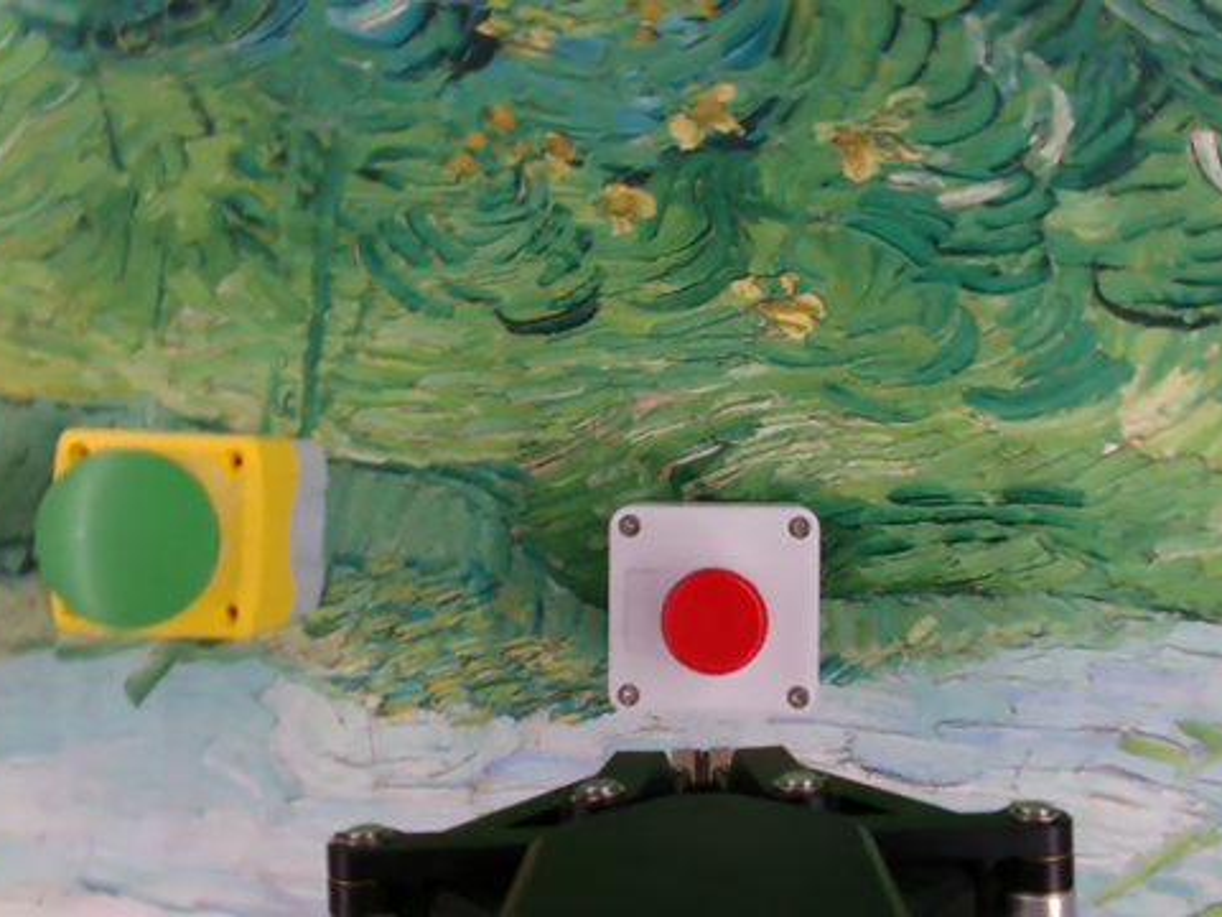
### On a crowded shelf, which would be easier to squeeze into a gap, the small red button at (716, 620) or the small green button at (128, 536)?
the small red button

### To widen the gap between the small red button at (716, 620) and the small green button at (128, 536) by nudging only the small green button at (128, 536), which side of the small green button at (128, 536) do you touch, left or right, in the camera's view?
right

### Held at the same distance in front of a wrist camera, which would block more of the view, the small green button at (128, 536) or the small red button at (716, 620)?
the small green button

### Would the left-right distance between the small red button at (716, 620) and the small green button at (128, 536) start shrinking if the small red button at (716, 620) rolled toward the left of the picture?
yes

